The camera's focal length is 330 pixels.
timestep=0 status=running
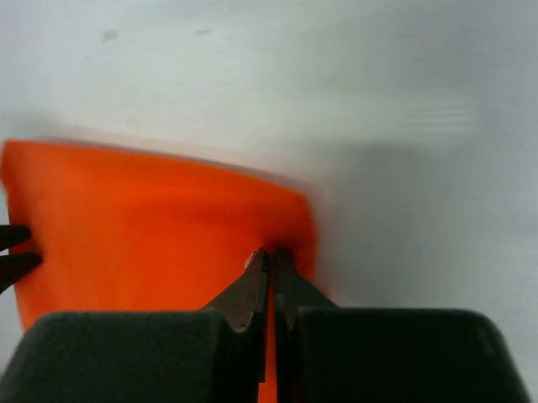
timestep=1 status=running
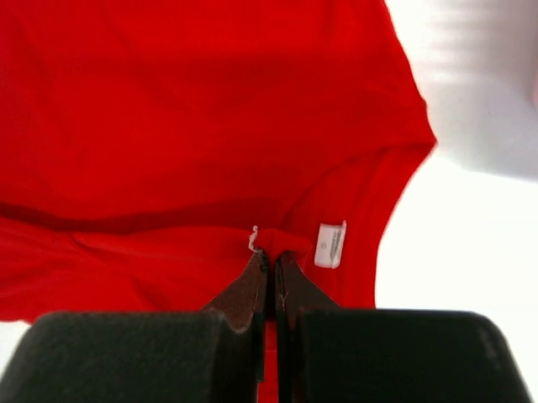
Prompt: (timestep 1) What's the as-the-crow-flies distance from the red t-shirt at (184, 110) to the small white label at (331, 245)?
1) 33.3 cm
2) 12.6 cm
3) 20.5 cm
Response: 2

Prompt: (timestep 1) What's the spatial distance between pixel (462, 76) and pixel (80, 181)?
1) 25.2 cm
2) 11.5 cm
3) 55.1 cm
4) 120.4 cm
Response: 1

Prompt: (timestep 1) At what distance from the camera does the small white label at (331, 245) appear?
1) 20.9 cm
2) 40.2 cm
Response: 1

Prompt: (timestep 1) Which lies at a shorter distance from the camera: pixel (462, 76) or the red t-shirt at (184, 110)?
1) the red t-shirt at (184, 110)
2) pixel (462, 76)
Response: 2

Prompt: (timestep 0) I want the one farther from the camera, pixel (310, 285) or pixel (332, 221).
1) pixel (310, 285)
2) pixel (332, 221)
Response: 2

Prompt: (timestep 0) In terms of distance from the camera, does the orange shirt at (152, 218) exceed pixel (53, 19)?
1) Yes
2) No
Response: 2

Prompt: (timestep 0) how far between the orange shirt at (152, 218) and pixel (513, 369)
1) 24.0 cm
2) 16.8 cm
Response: 2

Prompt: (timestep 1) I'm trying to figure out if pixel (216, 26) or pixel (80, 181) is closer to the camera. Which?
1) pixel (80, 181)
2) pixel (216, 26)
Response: 2

